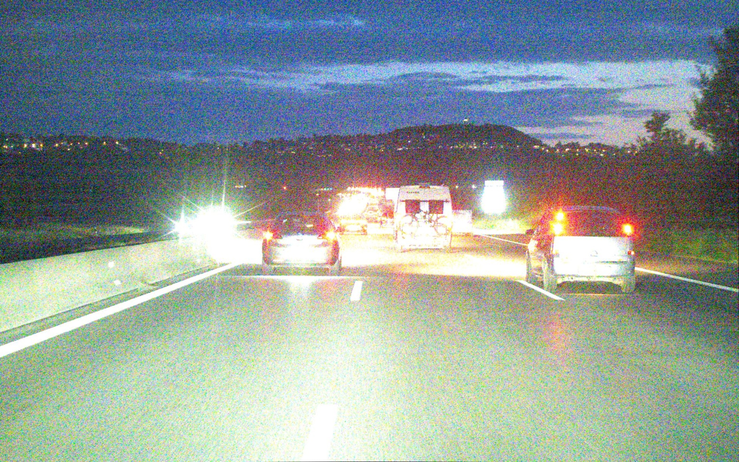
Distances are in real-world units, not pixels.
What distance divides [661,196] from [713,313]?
55935 millimetres

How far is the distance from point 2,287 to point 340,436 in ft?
27.8

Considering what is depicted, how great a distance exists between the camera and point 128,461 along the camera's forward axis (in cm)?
785

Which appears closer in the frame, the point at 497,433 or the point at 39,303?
the point at 497,433

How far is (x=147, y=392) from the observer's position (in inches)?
425

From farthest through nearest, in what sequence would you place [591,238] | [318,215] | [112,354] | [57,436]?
[318,215], [591,238], [112,354], [57,436]

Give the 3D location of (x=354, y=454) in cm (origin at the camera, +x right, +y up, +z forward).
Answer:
(-8, -140, 815)

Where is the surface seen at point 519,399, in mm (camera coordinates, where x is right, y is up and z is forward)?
(1240, -1397, 10731)

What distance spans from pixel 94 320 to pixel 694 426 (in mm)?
10169

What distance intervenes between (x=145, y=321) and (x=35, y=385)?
638 cm

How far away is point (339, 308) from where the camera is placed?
19.9 m

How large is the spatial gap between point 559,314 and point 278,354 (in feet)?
21.6

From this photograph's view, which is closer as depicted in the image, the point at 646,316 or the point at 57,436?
the point at 57,436

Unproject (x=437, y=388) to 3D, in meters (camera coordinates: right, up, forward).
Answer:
(0.60, -1.38, 11.27)

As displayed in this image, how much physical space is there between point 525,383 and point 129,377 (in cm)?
353

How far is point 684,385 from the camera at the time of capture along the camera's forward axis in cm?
1152

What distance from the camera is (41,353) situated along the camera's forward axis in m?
13.6

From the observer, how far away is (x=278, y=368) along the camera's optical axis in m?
12.6

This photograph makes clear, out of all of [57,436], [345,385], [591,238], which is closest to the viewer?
[57,436]

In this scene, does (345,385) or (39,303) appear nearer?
(345,385)

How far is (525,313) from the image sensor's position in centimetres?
1935

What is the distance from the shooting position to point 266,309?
64.3 ft

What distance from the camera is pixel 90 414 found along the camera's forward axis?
379 inches
